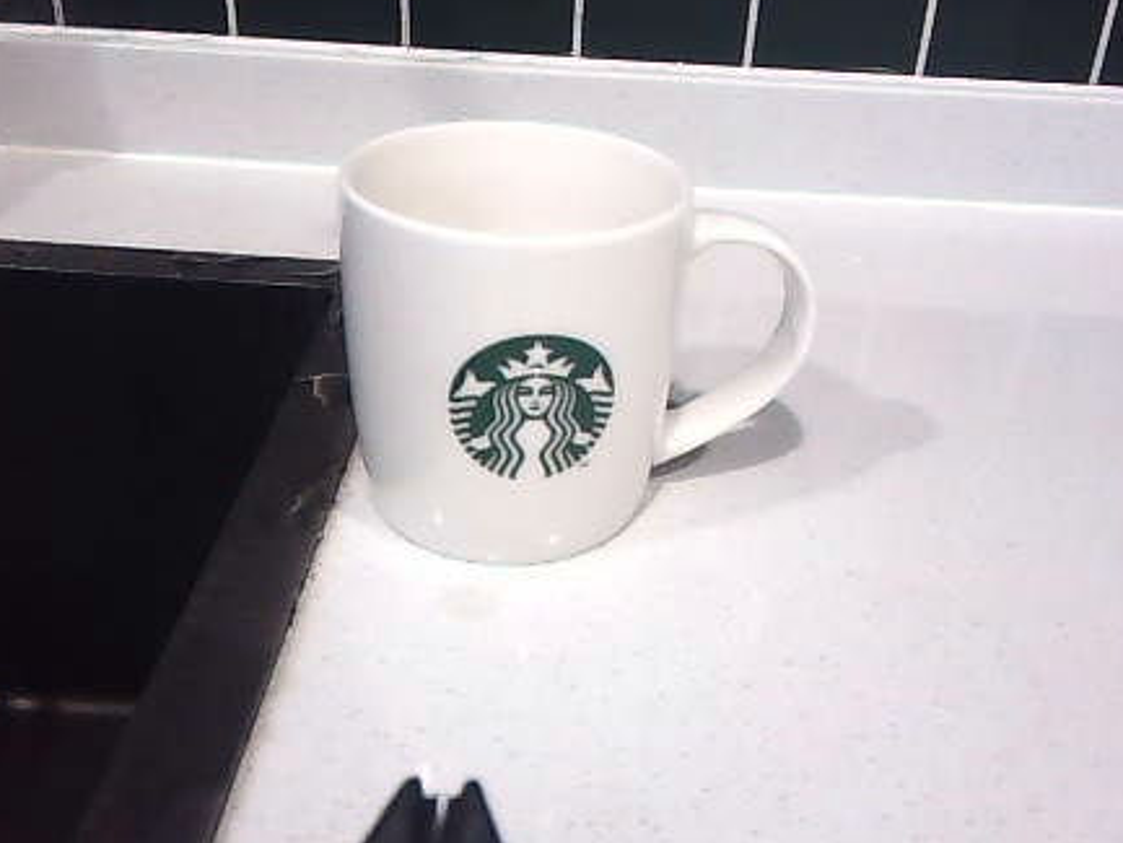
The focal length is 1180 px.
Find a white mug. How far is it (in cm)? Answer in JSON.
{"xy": [517, 255], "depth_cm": 25.3}
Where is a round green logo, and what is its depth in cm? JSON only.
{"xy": [530, 400], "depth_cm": 27.3}
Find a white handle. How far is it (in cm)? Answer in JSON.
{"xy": [724, 405], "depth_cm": 32.8}
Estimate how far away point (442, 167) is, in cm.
31.2
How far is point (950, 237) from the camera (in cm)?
51.6
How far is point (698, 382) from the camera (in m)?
0.39
